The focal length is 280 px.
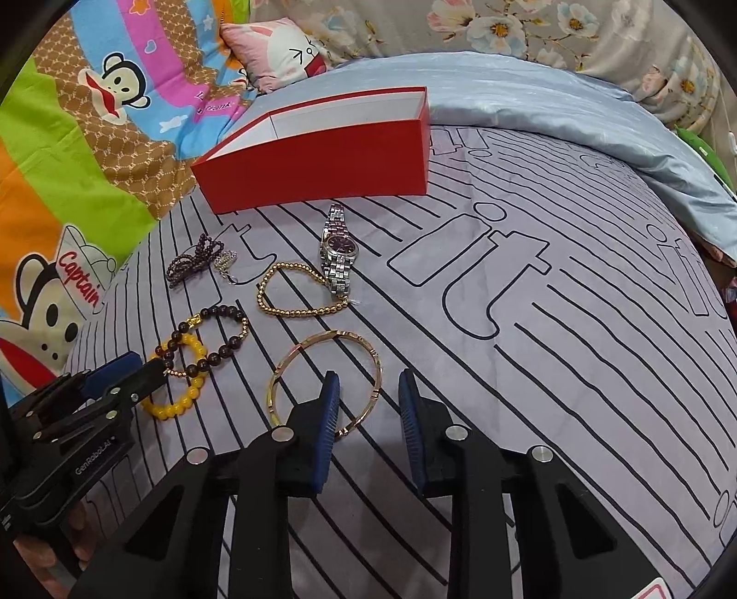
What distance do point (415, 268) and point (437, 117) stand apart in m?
0.29

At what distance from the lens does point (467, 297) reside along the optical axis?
0.15m

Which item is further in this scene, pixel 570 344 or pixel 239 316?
pixel 239 316

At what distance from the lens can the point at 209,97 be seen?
48.5 cm

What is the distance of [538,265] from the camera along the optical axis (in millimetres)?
157

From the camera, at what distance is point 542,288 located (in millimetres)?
147

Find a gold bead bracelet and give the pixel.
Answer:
(295,290)

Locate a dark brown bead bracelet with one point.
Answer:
(226, 314)

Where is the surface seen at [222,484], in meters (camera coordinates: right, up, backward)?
(-0.041, -0.049, -0.061)

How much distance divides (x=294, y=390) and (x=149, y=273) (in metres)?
0.23

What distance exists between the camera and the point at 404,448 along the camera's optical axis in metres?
0.11

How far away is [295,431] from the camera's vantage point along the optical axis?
0.252 ft

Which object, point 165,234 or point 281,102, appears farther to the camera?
point 281,102

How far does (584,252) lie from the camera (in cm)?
15.6

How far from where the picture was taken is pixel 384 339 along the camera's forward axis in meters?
0.15

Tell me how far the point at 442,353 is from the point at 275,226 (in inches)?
6.82

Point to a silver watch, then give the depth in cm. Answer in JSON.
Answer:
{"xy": [338, 254], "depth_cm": 18.1}

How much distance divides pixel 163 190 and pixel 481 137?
51.4 centimetres

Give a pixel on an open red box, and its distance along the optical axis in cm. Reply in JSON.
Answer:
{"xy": [322, 156], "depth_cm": 20.2}

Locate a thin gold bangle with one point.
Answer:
[322,368]

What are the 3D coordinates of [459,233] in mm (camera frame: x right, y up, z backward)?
(61, 52, -184)

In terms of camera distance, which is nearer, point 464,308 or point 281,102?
point 464,308

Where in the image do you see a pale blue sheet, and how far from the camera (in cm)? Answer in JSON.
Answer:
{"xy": [575, 110], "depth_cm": 30.3}
